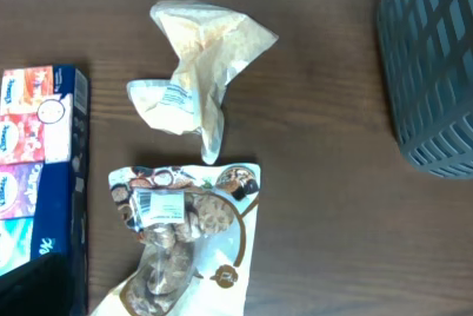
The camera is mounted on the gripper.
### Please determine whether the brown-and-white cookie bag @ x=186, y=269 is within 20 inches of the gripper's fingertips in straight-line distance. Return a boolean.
true

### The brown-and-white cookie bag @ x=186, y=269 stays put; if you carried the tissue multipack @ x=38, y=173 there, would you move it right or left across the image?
right

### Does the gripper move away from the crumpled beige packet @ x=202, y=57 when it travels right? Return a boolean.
true

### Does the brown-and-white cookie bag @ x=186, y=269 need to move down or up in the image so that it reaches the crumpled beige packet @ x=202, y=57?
up

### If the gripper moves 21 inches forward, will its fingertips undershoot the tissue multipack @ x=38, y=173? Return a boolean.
false

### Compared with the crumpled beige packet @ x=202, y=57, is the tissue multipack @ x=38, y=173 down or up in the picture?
down

